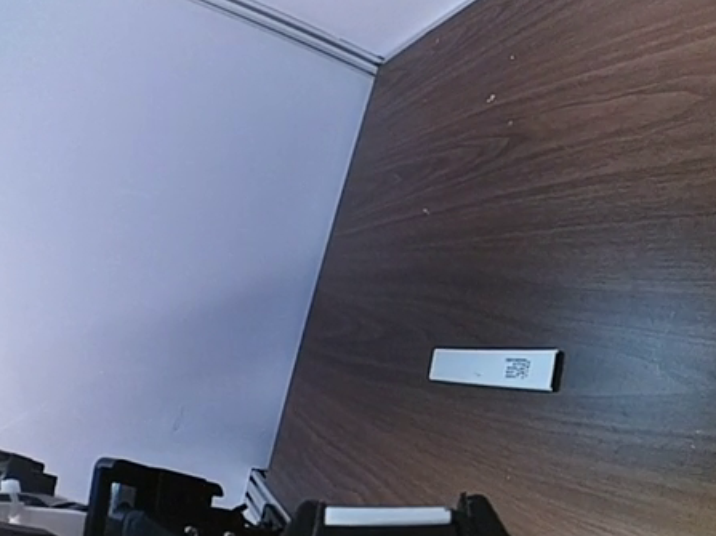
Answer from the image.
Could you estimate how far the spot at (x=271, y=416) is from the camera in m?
0.854 m.

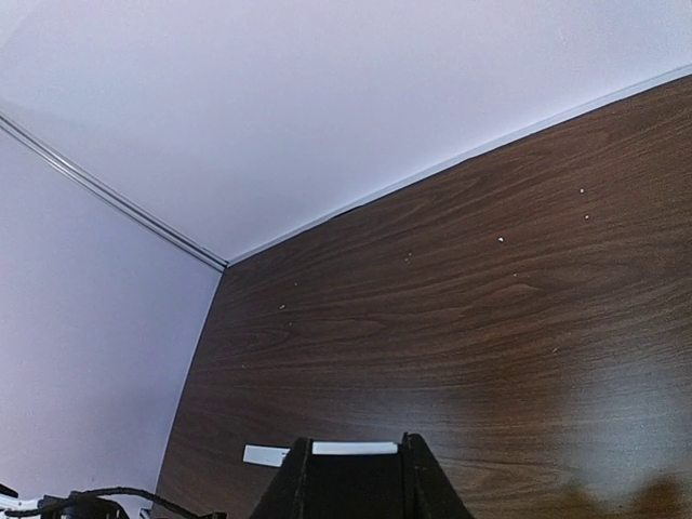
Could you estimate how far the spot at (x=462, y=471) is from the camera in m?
0.296 m.

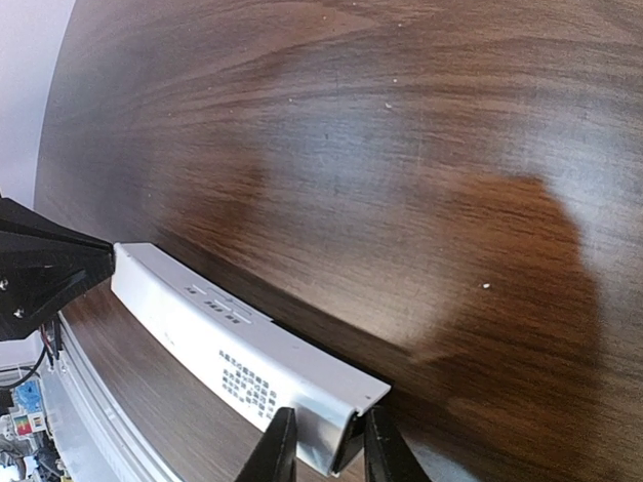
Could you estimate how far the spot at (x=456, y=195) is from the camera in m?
0.090 m.

